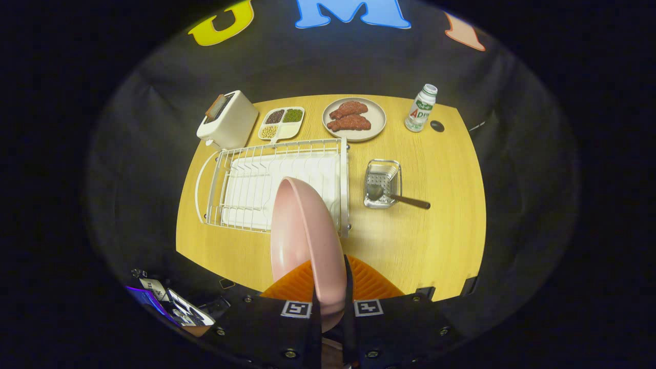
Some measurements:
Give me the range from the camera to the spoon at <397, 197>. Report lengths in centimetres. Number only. 30.4
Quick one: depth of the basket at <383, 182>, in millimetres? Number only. 397
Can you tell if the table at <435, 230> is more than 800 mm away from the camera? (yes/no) No
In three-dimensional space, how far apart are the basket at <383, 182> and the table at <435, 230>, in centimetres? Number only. 20.4
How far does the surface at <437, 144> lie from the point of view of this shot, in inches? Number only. 16.9
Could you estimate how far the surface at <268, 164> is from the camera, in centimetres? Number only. 47.6
